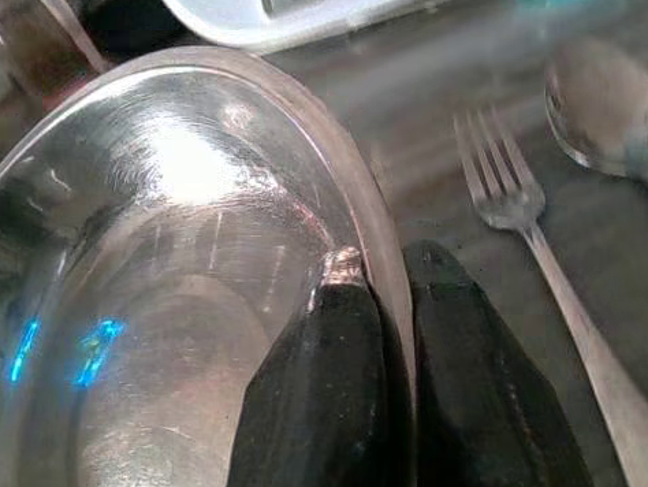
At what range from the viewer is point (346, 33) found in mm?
373

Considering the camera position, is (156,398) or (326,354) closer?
(326,354)

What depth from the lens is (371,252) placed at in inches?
3.15

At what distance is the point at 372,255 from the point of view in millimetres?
80

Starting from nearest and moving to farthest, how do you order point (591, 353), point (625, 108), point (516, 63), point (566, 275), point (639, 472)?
point (639, 472)
point (591, 353)
point (566, 275)
point (625, 108)
point (516, 63)

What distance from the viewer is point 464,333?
0.067 meters

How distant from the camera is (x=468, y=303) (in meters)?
0.071

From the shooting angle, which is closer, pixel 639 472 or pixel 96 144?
pixel 639 472

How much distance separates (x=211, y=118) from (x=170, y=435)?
7.8 centimetres

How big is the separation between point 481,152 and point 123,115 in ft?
0.433

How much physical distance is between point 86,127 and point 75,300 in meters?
0.055

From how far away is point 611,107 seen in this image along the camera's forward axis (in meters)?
0.185

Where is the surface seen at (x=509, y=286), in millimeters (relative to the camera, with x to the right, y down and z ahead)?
(54, 13, 160)

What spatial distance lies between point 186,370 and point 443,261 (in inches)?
3.35

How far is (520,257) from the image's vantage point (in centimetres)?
16.7

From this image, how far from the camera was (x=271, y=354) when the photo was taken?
0.072 meters

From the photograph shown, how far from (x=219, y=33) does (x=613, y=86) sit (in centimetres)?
26.0

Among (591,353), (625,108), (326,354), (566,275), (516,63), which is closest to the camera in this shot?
(326,354)

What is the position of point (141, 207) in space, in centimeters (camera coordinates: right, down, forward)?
(-5.5, -1.1, 16.8)

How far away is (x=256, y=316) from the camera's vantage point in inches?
5.33

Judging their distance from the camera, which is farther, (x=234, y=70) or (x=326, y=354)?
(x=234, y=70)

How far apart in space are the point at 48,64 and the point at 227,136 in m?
0.443

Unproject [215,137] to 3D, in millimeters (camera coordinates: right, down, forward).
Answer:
(-28, -27, 143)
